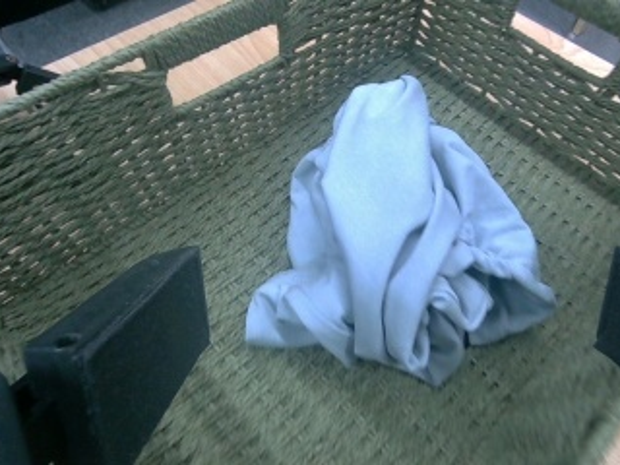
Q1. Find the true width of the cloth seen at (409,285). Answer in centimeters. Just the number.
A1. 16.0

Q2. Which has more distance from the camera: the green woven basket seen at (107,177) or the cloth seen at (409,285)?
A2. green woven basket

